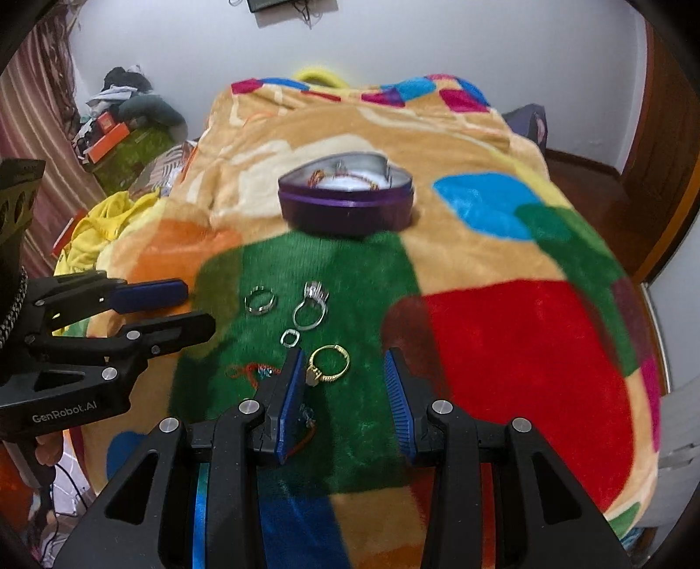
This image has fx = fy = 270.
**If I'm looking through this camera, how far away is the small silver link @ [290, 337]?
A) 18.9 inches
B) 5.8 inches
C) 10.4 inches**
B

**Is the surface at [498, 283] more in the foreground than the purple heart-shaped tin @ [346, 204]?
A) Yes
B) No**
A

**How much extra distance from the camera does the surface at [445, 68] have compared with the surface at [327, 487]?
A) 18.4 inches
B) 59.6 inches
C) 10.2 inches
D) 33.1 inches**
D

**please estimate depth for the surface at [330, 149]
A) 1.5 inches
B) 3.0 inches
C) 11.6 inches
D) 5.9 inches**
C

